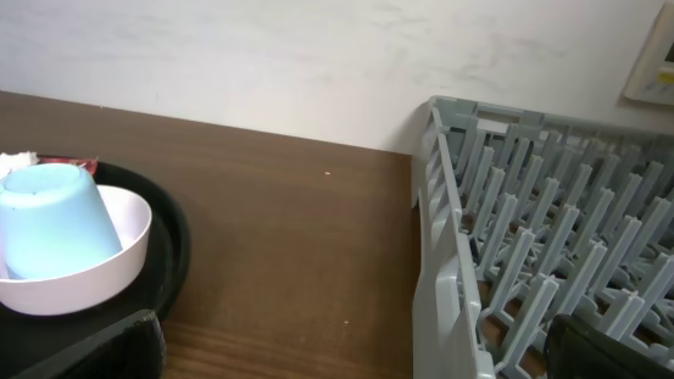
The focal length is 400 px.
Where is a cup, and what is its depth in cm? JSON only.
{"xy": [55, 226], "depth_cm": 26.4}
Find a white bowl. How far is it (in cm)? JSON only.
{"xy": [72, 293], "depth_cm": 27.5}
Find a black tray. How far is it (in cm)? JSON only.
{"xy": [12, 339], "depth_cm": 26.6}
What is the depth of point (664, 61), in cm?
51.1
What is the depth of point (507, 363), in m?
0.28
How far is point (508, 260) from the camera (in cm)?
31.0
